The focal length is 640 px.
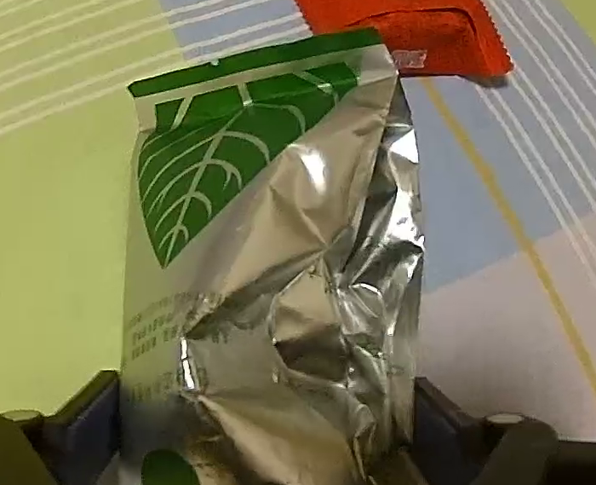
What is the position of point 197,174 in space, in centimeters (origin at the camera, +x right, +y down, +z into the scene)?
(-2.2, -1.5, 13.9)

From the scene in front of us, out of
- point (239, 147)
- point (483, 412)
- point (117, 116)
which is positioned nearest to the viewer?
point (239, 147)

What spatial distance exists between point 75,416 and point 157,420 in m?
0.017

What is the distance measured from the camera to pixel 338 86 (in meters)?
0.147

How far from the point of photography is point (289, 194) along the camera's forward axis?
0.437 ft

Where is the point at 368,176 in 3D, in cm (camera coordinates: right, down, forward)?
(1.5, -1.5, 13.9)

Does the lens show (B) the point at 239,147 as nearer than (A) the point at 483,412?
Yes

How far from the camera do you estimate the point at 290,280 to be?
0.126 metres

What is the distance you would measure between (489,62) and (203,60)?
9.6cm

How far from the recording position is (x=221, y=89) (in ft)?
0.484

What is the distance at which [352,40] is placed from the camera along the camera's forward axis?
0.152 metres

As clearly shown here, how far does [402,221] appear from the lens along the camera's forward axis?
0.140 metres

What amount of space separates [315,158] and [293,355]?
0.142ft

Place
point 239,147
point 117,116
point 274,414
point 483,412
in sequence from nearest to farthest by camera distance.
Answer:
point 274,414, point 239,147, point 483,412, point 117,116

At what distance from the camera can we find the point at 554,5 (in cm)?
22.7

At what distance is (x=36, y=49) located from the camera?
204 millimetres

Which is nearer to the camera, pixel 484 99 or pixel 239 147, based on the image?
pixel 239 147

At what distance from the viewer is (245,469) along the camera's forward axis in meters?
0.117

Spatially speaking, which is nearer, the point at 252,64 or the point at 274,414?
the point at 274,414

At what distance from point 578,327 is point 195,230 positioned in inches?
4.83

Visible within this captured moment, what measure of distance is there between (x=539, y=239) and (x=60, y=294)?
147 millimetres

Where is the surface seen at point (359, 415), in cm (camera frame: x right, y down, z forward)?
(1.2, 3.4, 12.2)

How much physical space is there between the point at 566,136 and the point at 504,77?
0.030 m
